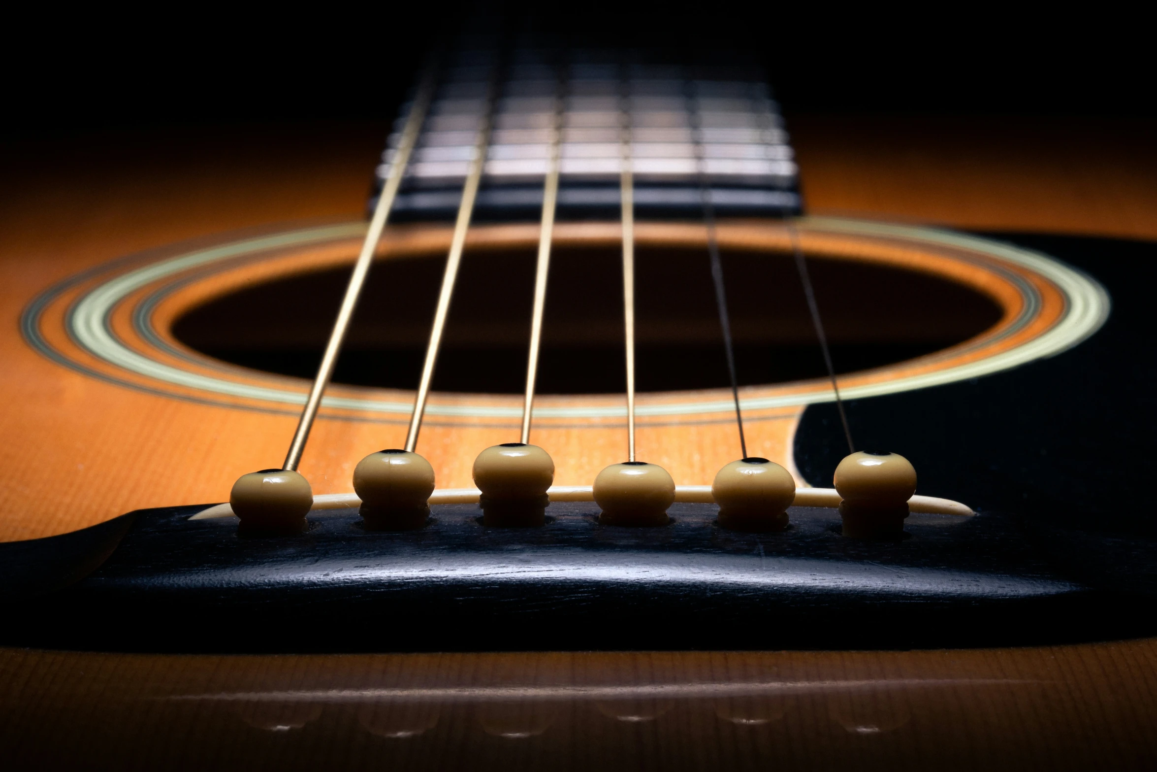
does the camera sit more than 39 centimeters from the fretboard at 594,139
no
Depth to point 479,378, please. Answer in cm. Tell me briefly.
The camera is 22.8 centimeters from point 479,378.
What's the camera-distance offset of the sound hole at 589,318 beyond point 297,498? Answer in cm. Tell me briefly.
It's 10.1 centimeters deeper.
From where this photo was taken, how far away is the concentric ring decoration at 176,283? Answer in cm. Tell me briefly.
The depth is 19.6 centimeters.
